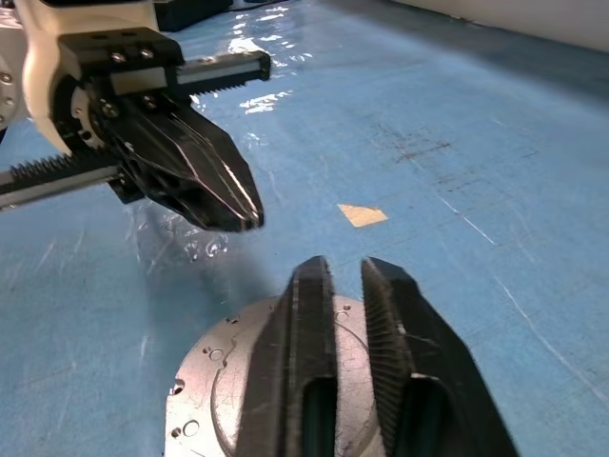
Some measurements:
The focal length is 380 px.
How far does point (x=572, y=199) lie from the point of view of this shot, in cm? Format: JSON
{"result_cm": 25.9}
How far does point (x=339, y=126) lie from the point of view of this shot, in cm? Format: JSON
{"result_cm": 36.6}
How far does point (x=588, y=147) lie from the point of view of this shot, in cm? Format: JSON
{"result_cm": 31.0}
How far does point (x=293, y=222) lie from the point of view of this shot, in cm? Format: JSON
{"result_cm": 25.9}
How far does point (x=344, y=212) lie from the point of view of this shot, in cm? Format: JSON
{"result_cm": 26.2}
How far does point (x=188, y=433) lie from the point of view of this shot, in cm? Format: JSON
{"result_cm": 12.5}
